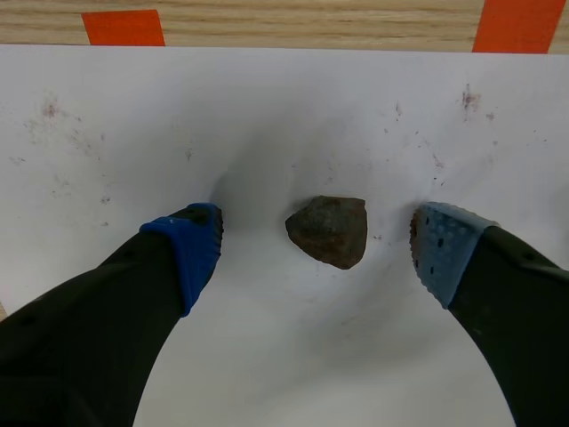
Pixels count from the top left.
(1) In the real world, how wide is the small dark brown lumpy mineral? A rough figure will do.
Solution: about 1 in
(2) depth of the small dark brown lumpy mineral
A rough figure will do.
Solution: about 4 in
(3) Give the depth of the white paper sheet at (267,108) relative to the camera. A rough figure will do.
Solution: about 4 in
